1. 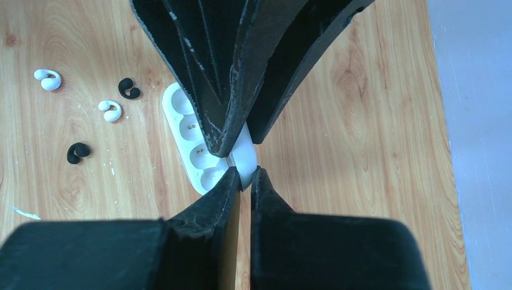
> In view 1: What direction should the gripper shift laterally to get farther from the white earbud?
Right
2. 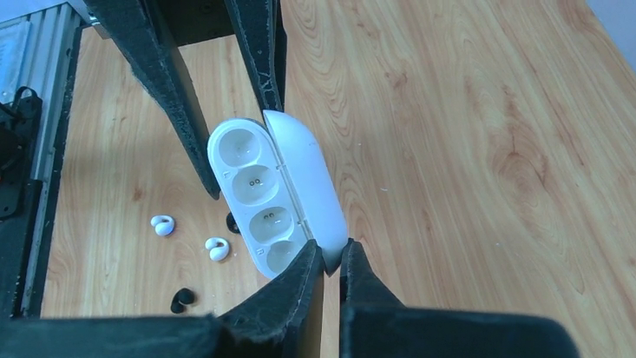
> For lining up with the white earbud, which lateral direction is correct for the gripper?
Left
